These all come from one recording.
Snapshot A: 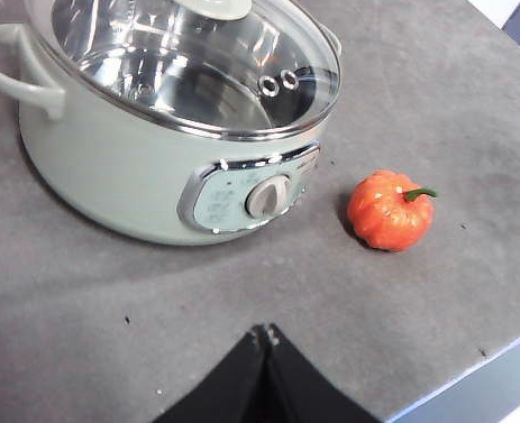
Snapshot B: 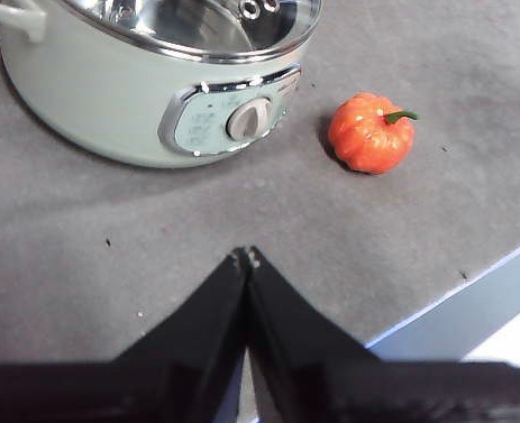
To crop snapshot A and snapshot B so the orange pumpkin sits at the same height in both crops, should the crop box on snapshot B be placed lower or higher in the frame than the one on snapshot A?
higher
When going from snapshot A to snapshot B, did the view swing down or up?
down
